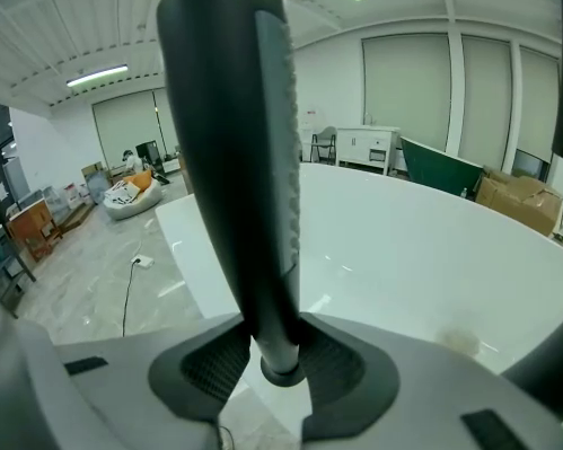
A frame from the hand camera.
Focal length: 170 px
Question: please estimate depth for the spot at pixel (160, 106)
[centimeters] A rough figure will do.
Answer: Estimated at 370 centimeters.

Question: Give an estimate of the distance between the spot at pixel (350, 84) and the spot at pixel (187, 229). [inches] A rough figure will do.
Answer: The distance is about 158 inches.

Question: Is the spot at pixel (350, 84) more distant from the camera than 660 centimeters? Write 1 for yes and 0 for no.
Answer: 0

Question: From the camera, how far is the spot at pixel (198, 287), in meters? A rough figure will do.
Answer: I'd estimate 0.22 meters.

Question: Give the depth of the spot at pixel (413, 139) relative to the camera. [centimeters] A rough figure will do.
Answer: Looks like 246 centimeters.

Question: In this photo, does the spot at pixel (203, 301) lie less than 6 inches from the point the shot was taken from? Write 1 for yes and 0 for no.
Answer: 0

